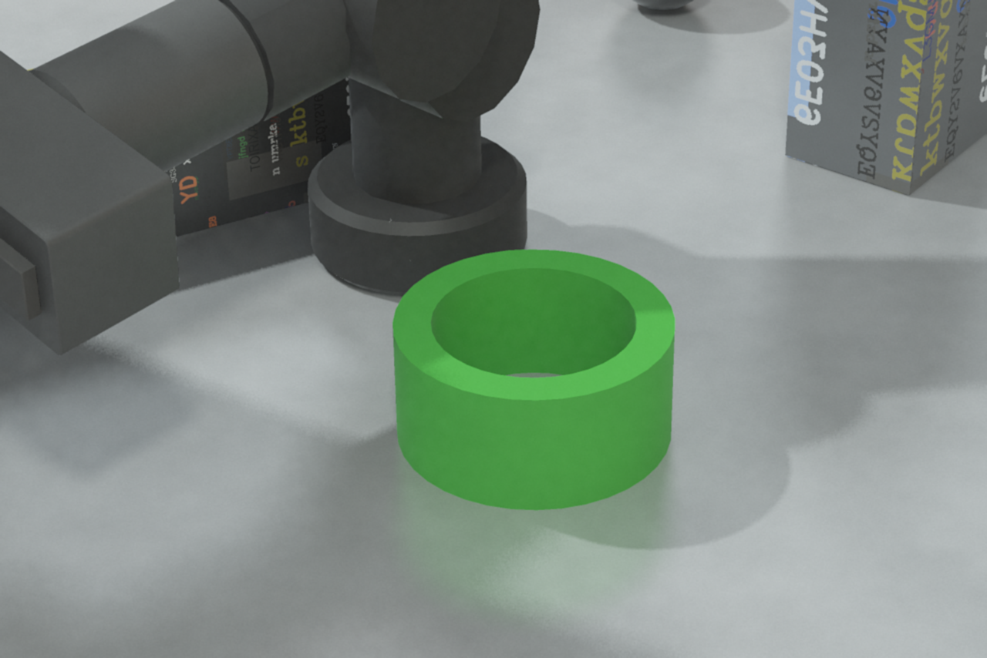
Measured from the camera, the point at column 193, row 314 is ninety-seven centimetres away.
Measured in 3D, the distance from the point at column 938, row 86 to the point at column 82, row 89 is forty centimetres.
The point at column 825, row 16 and the point at column 82, row 89 differ in depth, and the closer of them is the point at column 82, row 89.
